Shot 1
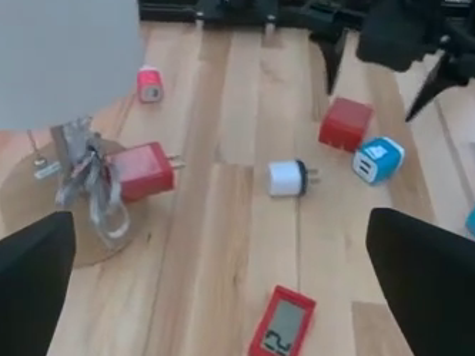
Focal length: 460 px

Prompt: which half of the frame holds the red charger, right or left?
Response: Right.

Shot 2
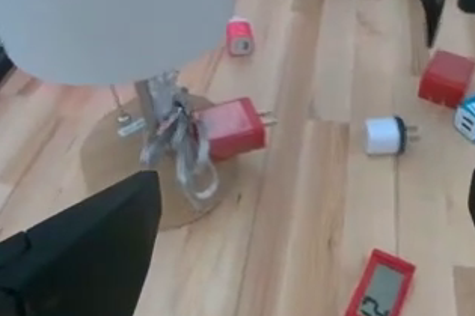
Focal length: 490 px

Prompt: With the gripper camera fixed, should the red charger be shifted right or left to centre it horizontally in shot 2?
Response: Left.

